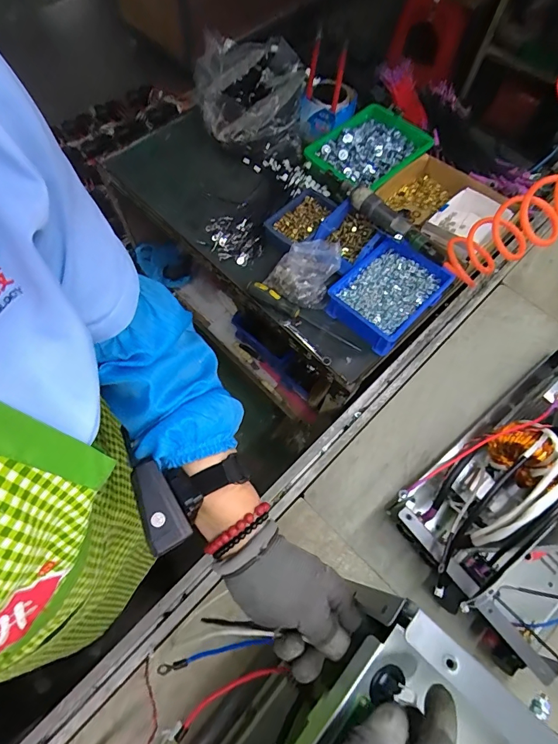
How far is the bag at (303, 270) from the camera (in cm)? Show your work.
Endpoints: (336, 243), (292, 304)
Physical size ≈ 14.2 cm
Apparent size = √((336 − 292)² + (304 − 243)²) = 75 px
Focal length ≈ 400 px
Depth = focal length × physical size / apparent size = 400 × 14.2 / 75 = 75.7 cm
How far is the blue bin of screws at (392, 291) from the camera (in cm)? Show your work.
Endpoints: (420, 254), (350, 329)
Physical size ≈ 19.3 cm
Apparent size = √((420 − 350)² + (329 − 254)²) = 103 px
Depth = focal length × physical size / apparent size = 400 × 19.3 / 103 = 75.0 cm
